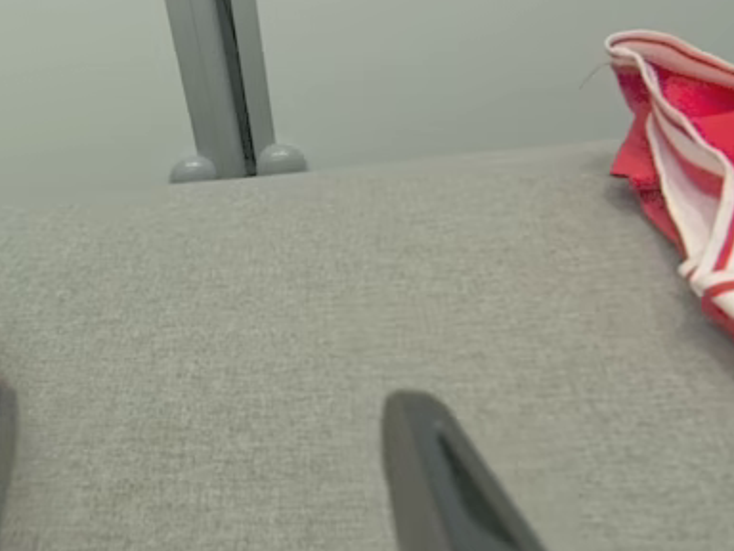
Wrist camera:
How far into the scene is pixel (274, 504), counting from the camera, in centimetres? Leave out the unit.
25.5
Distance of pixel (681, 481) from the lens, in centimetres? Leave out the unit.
25.8
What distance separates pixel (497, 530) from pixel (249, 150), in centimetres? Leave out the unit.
69.0
